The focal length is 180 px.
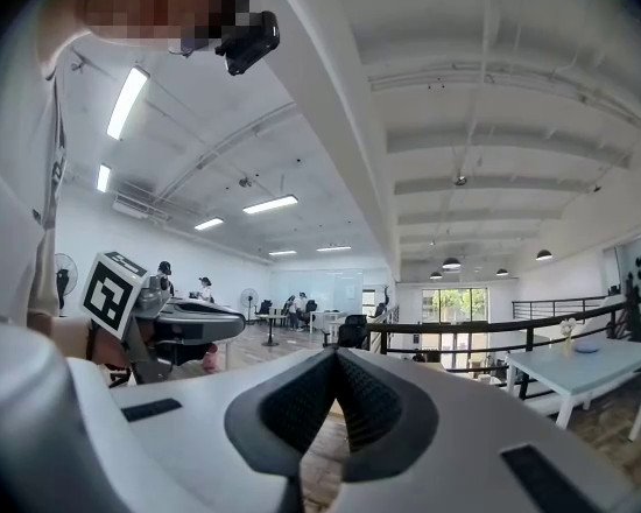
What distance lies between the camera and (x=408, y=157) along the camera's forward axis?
2953mm

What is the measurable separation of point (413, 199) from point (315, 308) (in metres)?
5.089

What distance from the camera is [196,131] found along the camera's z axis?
225.9cm

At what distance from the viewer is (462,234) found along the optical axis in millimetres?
5274

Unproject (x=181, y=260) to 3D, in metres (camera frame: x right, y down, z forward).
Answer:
(-5.001, 0.097, 5.524)

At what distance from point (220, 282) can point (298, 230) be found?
12.509 feet

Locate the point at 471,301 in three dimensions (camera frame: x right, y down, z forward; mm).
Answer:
(5767, 1686, 5267)

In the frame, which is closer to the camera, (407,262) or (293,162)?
(293,162)

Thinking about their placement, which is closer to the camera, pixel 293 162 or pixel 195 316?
pixel 195 316

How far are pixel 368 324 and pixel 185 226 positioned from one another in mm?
6684

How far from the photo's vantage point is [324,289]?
22.485ft

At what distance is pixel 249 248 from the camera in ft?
23.818

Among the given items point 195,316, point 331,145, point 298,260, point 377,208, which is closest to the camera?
point 195,316

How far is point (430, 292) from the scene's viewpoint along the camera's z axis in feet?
20.243

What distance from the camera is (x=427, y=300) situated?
20.121 feet

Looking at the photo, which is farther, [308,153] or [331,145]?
[308,153]

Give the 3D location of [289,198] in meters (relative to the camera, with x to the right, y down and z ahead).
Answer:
(-0.553, -1.023, 3.062)

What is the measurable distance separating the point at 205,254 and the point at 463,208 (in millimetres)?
8951

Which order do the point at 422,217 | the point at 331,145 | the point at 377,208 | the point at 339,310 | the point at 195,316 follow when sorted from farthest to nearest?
1. the point at 339,310
2. the point at 422,217
3. the point at 377,208
4. the point at 331,145
5. the point at 195,316

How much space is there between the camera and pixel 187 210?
5.382 metres

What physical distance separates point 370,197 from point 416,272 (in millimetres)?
6292

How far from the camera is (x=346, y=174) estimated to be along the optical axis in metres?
1.335

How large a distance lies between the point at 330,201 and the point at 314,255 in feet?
9.743
